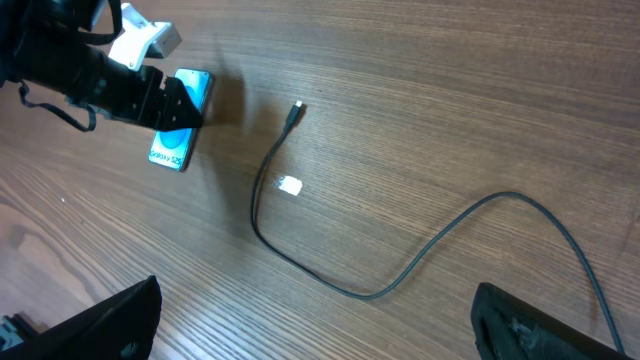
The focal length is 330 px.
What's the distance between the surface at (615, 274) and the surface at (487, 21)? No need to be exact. Around 26 cm, point to point.
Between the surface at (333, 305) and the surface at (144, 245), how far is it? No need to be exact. That's roughly 28 cm.
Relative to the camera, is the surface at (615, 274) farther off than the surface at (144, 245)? no
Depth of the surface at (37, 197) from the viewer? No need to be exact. About 56 cm.
